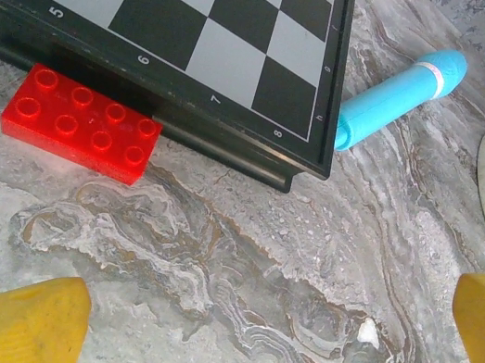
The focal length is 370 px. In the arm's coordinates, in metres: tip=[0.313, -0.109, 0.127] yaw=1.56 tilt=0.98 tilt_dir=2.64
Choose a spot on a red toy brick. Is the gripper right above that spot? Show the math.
Red toy brick: pixel (82, 122)
Going straight down, the gripper lands at: (140, 299)
Offset right in the image ≈ -0.043 m
Offset up in the image ≈ 0.077 m
Image right, in the arm's axes = (cos(yaw), sin(yaw)) = (cos(1.56), sin(1.56)) = (0.011, 1.000)
Image up, in the arm's axes = (-sin(yaw), cos(yaw)) = (-1.000, 0.011)
Move = offset right * image right + offset up * image up = -0.043 * (0.011, 1.000) + 0.077 * (-1.000, 0.011) = (-0.077, -0.042) m
Target = tip + move = (0.313, -0.109) + (-0.077, -0.042) = (0.236, -0.151) m
Length of the move = sqrt((-0.077)^2 + (-0.042)^2) = 0.088 m
Lined up (within 0.02 m)? 0.088 >= 0.02, so no
